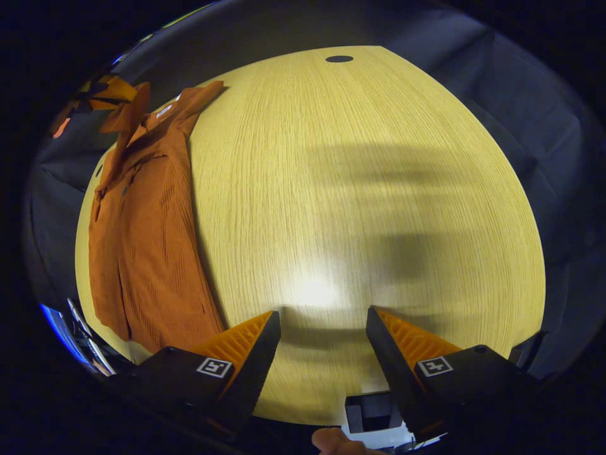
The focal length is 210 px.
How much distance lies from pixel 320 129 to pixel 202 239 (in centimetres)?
18.6

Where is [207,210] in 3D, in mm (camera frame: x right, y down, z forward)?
(-107, -22, 206)

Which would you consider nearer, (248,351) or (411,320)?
(248,351)

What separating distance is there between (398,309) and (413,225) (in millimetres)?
78

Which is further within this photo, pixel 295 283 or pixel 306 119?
pixel 306 119

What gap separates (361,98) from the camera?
20.5 cm

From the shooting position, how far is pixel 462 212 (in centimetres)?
13.7

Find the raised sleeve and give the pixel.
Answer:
(127, 114)

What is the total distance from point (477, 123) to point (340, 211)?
23.9 centimetres

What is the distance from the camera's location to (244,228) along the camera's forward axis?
0.611ft

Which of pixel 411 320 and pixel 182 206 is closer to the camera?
pixel 411 320

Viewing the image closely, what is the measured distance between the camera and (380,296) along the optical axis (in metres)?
0.138

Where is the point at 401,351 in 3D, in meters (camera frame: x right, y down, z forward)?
(0.048, 0.072, 0.075)

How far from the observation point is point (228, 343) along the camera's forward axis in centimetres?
9.1

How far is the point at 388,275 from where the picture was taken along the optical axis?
141mm

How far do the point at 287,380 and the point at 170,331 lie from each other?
0.143 m

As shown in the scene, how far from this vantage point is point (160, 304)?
17.8 cm

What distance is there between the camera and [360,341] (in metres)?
0.131
